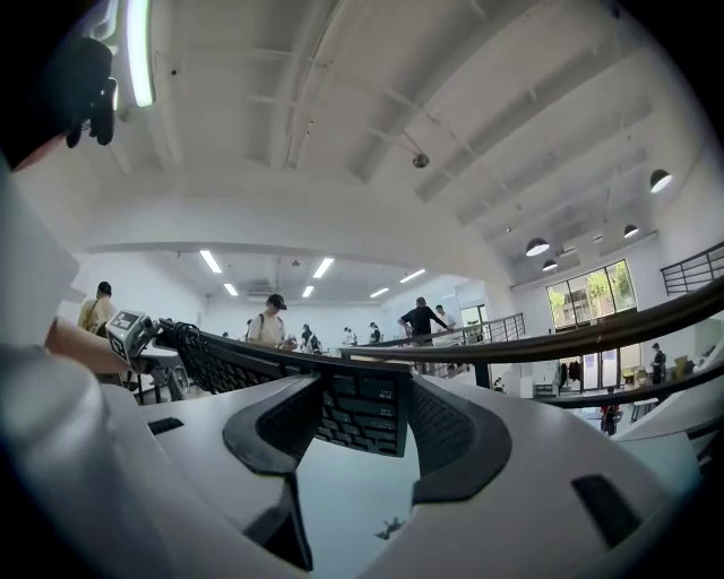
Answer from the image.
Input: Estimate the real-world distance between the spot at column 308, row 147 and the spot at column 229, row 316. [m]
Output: Roughly 5.533 metres.
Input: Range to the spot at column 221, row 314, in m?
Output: Around 4.723 metres.
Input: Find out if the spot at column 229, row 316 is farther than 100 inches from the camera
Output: yes
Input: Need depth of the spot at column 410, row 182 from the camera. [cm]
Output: Maybe 294.7 centimetres.
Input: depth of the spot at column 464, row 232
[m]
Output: Estimated at 3.994 metres.
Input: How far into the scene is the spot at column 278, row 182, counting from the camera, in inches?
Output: 76.8 inches.
